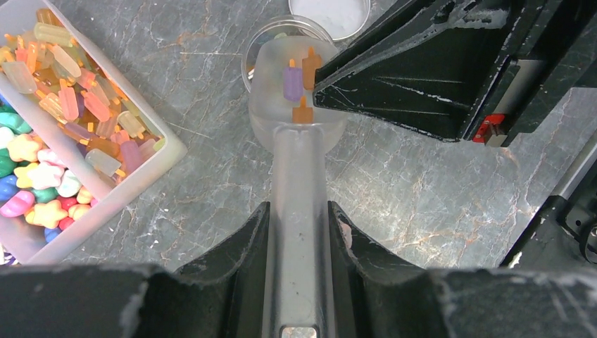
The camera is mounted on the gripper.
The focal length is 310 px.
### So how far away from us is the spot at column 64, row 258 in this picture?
I'd estimate 28.0 centimeters.

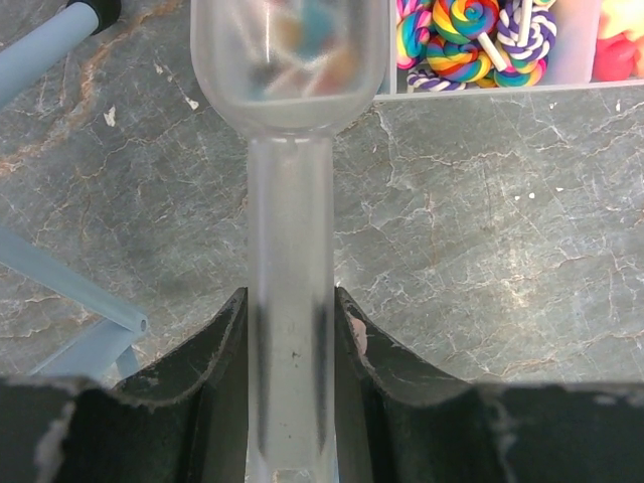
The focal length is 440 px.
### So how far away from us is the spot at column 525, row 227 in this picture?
I'd estimate 23.7 centimeters.

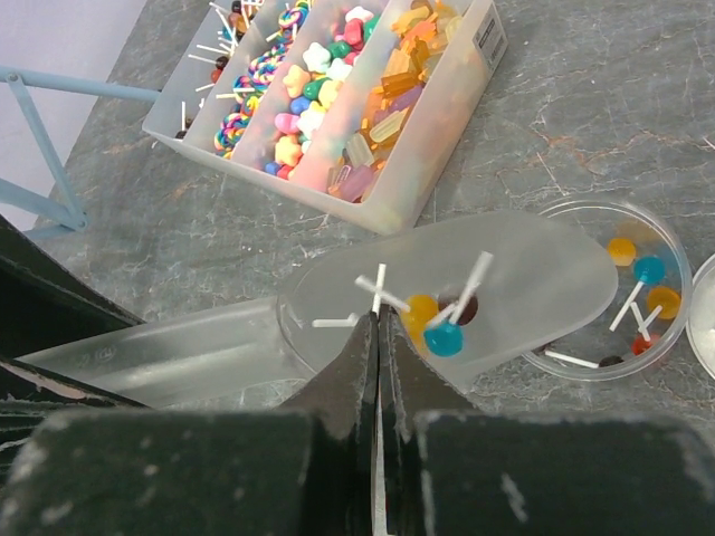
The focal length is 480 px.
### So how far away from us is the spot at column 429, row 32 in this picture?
I'd estimate 33.3 centimeters.

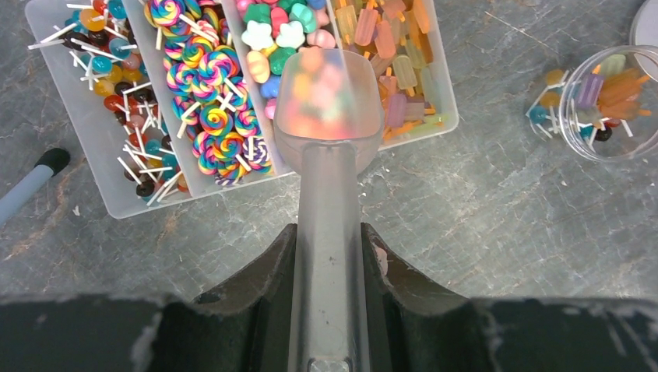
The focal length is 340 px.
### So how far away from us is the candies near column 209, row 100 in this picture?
I'd estimate 27.5 centimeters.

